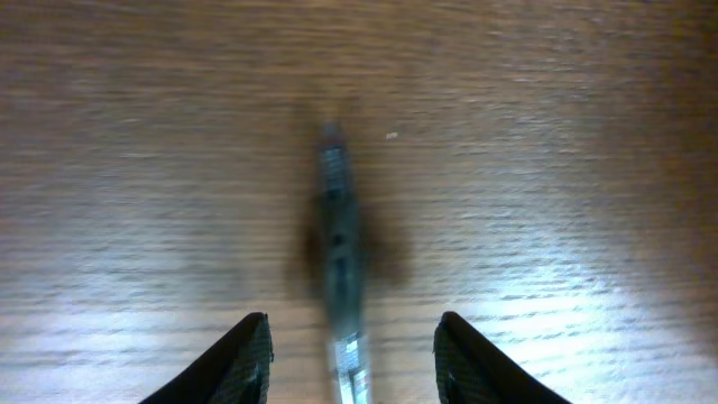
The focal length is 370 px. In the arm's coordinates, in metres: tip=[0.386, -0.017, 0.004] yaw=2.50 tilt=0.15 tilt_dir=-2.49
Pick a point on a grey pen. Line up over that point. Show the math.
Grey pen: pixel (344, 257)
Spot straight below the gripper: (356, 315)
Error right in the picture: about -0.004 m
Error up in the picture: about 0.018 m
Picture right, in the arm's axes = (cos(yaw), sin(yaw)) = (cos(2.50), sin(2.50)) = (-0.801, 0.598)
Picture up, in the arm's axes = (-sin(yaw), cos(yaw)) = (-0.598, -0.801)
Move = error right * picture right + error up * picture up = -0.004 * (-0.801, 0.598) + 0.018 * (-0.598, -0.801) = (-0.008, -0.017) m
Target = tip + move = (0.386, -0.017) + (-0.008, -0.017) = (0.378, -0.034) m
Distance to move = sqrt((-0.008)^2 + (-0.017)^2) = 0.019 m
Lined up already (within 0.02 m)? 0.019 < 0.02, so yes
